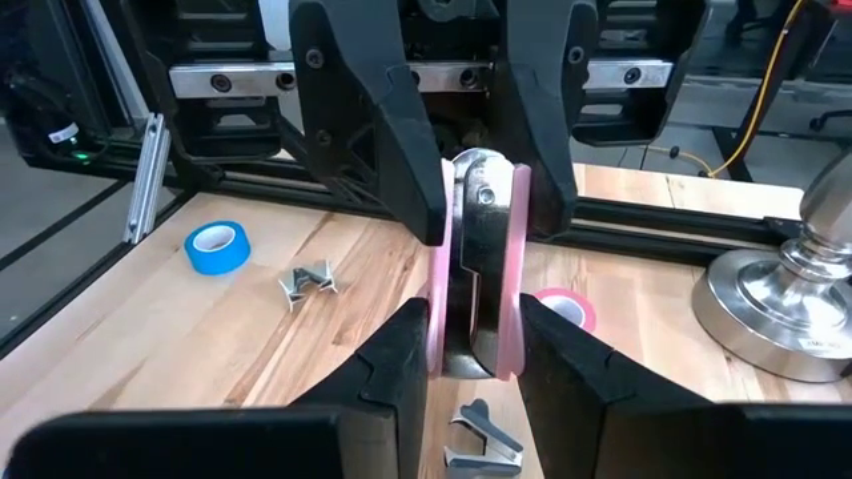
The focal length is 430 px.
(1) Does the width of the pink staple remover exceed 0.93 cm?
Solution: Yes
